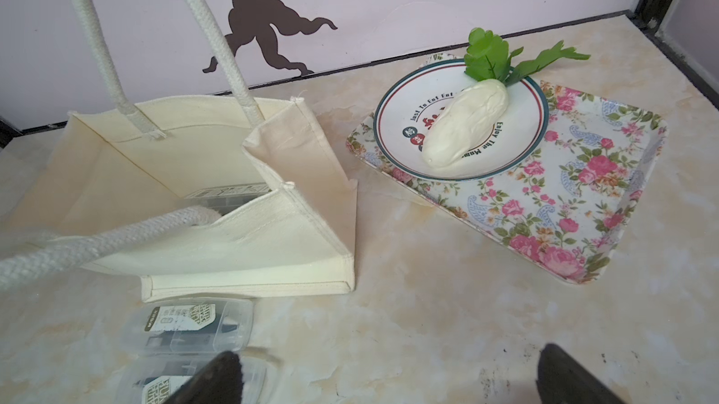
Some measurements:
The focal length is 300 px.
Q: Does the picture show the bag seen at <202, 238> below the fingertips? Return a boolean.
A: false
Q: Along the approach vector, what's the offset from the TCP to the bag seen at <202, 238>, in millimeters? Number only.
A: 111
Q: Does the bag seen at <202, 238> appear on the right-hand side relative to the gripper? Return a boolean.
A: false
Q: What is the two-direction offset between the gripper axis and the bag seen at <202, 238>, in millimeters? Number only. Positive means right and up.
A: (-131, -31)
